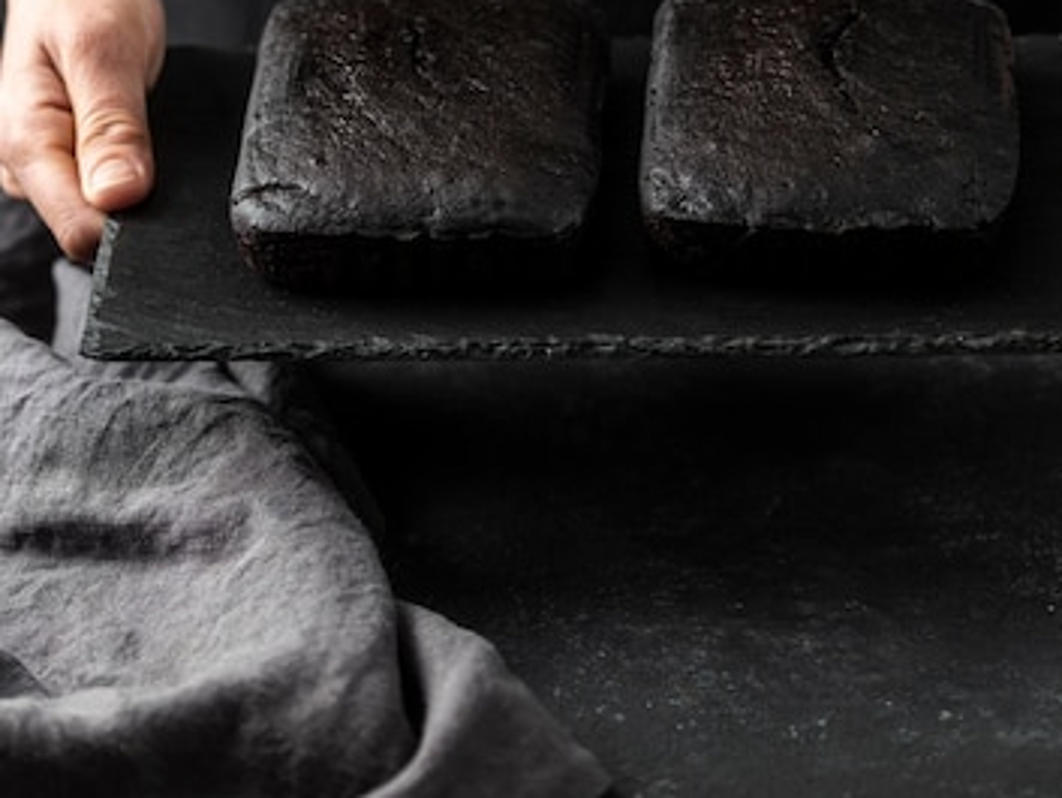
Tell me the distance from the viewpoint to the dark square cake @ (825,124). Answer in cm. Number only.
143.7
